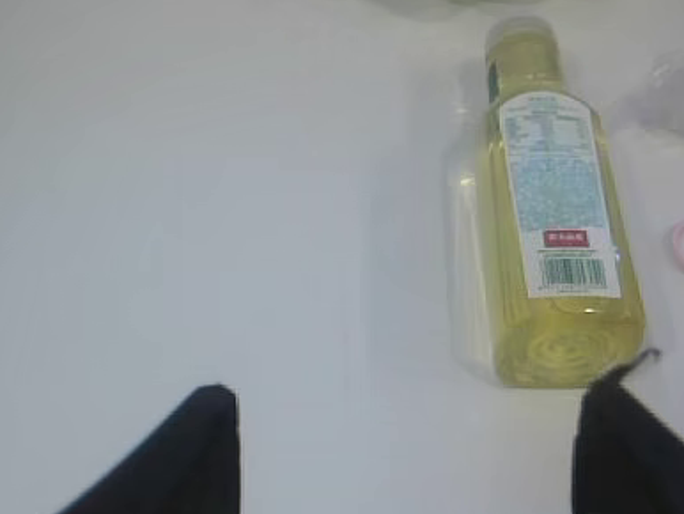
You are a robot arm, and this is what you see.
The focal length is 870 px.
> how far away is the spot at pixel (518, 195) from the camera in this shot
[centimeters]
37.7 cm
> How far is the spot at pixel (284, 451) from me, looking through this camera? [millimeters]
377 mm
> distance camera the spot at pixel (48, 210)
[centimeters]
45.8 cm
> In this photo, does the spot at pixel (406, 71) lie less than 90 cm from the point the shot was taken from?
yes
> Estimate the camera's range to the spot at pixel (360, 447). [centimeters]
37.6 cm
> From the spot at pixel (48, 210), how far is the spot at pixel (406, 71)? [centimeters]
21.4 cm
